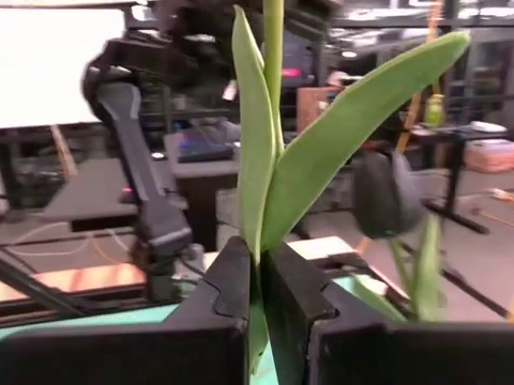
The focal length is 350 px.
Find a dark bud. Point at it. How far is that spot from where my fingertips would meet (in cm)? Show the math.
Where the fingertips would meet: pixel (263, 251), depth ≈ 10.9 cm
Dark bud: pixel (387, 199), depth ≈ 16.6 cm
Ahead = object depth − fingertip depth = 16.6 − 10.9 = 5.7 cm
Right of the fingertips ≈ 6.5 cm
Down from the fingertips ≈ -1.5 cm
Total distance = √(ahead² + right² + down²) = √(5.7² + 6.5² + (-1.5)²) = 8.8 cm
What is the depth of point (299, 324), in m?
0.07
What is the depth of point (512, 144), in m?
3.93
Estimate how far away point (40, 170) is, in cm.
314.8
